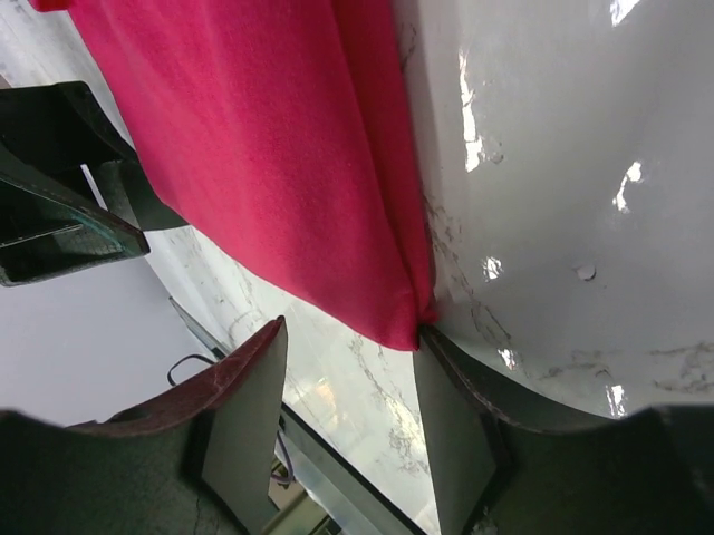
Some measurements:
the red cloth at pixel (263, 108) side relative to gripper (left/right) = left
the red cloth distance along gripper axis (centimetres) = 0.9
